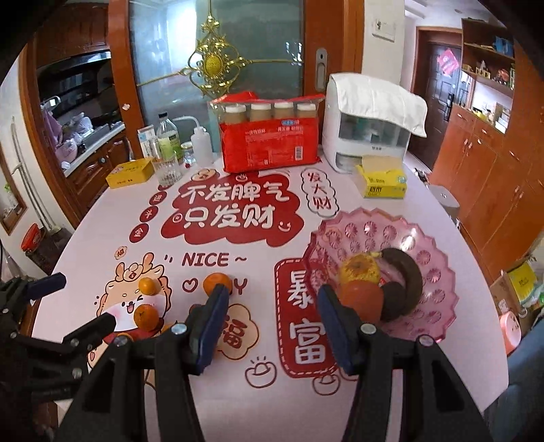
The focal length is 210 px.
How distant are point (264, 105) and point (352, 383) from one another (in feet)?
2.04

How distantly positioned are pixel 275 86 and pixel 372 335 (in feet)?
2.38

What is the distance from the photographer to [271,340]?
0.892 feet

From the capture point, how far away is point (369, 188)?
0.47m

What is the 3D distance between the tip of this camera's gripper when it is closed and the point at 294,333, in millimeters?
187

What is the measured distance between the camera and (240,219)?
44.5 centimetres

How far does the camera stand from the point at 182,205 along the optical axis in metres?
0.49

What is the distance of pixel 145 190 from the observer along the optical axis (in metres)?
0.54

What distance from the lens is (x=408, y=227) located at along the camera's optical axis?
339 mm

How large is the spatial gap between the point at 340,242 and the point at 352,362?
0.30 m

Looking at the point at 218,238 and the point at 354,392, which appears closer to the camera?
the point at 354,392

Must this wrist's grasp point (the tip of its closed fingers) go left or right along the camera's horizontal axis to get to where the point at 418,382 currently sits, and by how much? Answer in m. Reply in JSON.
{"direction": "right", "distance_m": 0.052}

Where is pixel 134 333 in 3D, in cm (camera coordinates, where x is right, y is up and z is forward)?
(-23.1, -16.6, 26.3)

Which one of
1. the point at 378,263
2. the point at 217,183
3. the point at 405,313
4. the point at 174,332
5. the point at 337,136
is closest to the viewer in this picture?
the point at 174,332

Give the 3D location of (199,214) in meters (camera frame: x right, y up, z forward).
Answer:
(-0.169, 0.045, 0.458)

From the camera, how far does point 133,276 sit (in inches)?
13.36

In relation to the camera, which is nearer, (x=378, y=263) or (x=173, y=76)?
(x=378, y=263)

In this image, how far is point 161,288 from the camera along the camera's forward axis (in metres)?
0.33

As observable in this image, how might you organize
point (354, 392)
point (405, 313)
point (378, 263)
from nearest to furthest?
point (354, 392)
point (405, 313)
point (378, 263)

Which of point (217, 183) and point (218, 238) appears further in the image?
point (217, 183)

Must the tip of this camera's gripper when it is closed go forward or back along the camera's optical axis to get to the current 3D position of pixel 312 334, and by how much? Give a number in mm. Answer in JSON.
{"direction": "forward", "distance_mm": 147}

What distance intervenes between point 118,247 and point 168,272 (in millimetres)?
177

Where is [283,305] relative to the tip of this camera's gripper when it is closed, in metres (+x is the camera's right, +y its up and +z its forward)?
(0.015, -0.075, 0.181)

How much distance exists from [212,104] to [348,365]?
57.1 cm

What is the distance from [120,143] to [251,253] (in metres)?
1.83

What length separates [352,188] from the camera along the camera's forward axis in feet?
1.73

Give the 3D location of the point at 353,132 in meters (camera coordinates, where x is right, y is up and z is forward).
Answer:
(0.216, 0.271, 0.478)
